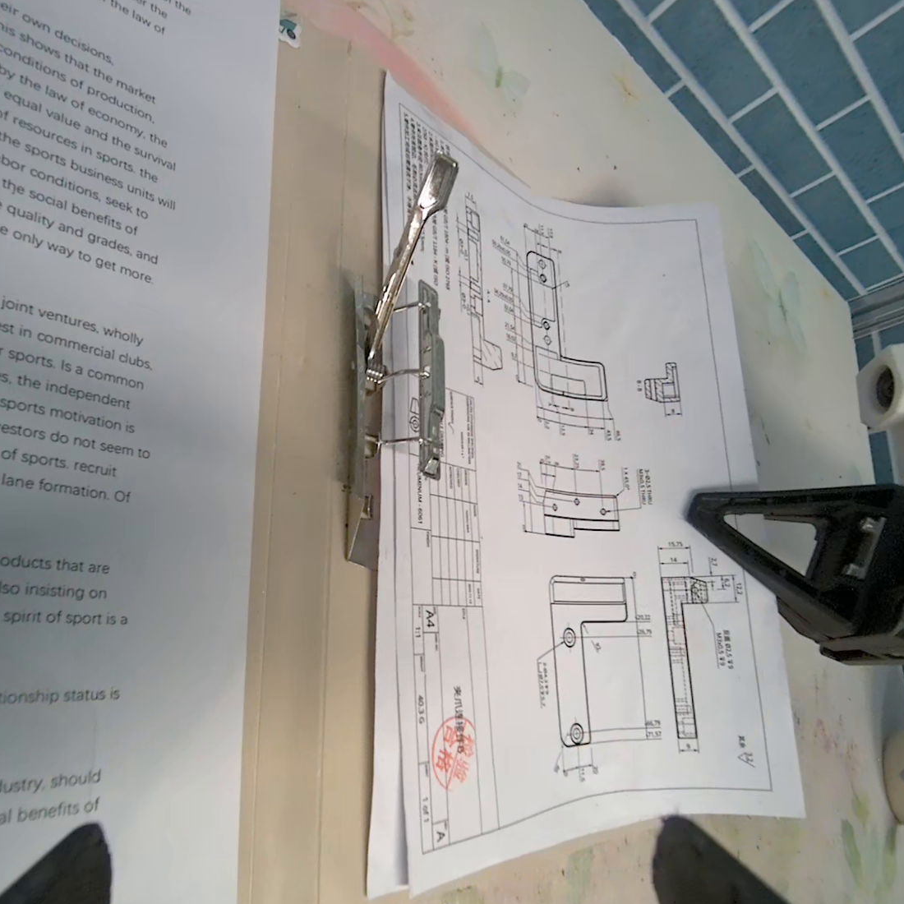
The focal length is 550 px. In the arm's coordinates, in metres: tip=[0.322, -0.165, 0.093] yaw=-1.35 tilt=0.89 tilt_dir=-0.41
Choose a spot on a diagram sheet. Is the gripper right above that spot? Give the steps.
Diagram sheet: at (583, 645)
Spot straight below the gripper: (206, 763)
Offset right in the picture ≈ 0.174 m
Offset up in the picture ≈ 0.031 m
Picture right, in the arm's axes = (cos(yaw), sin(yaw)) = (cos(-1.35), sin(-1.35)) = (0.219, -0.976)
Picture up, in the arm's axes = (-sin(yaw), cos(yaw)) = (0.976, 0.219)
Move = offset right * picture right + offset up * picture up = 0.174 * (0.219, -0.976) + 0.031 * (0.976, 0.219) = (0.068, -0.163) m
New position = tip + move = (0.322, -0.165) + (0.068, -0.163) = (0.390, -0.328) m
Distance to move = sqrt(0.068^2 + (-0.163)^2) = 0.177 m
Lined up (within 0.02 m)? 0.177 >= 0.02, so no
